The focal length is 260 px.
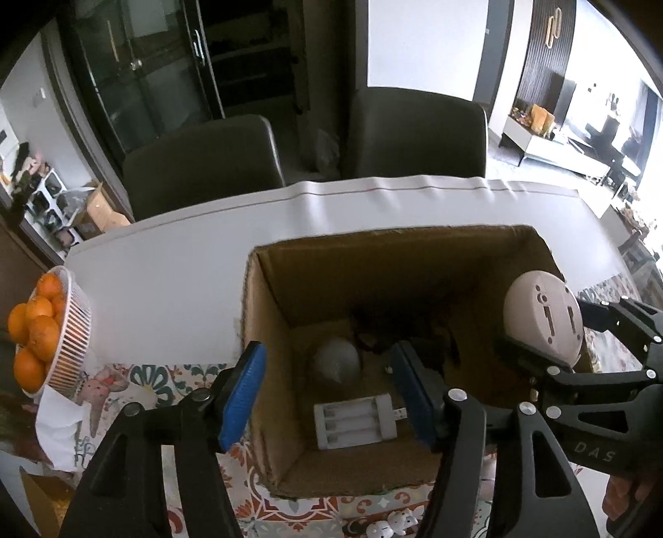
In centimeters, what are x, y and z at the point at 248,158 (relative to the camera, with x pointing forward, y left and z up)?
(41.6, 14.7, 22.7)

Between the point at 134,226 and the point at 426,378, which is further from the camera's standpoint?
the point at 134,226

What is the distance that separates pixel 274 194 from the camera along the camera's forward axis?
16.37 inches

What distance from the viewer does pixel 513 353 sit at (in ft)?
0.360

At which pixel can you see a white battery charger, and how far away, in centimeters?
(355, 423), 20.7 centimeters

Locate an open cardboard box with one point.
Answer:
[265,298]

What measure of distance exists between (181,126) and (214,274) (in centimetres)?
122.6

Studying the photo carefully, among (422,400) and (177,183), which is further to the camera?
(177,183)

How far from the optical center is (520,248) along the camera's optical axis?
0.600ft

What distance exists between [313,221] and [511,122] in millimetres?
2579

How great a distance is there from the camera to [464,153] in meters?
0.539

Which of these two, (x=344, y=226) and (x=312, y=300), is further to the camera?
(x=344, y=226)

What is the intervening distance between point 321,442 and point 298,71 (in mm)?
1475

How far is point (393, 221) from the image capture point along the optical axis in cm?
37.6

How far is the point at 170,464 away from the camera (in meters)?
0.201

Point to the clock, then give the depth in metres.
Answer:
(543, 314), 0.107 metres

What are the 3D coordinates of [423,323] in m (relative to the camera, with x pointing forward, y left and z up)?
(0.265, -0.105, -0.046)

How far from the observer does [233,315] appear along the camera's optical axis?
0.995 feet

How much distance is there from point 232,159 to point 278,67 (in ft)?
8.616

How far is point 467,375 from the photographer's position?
9.28 inches
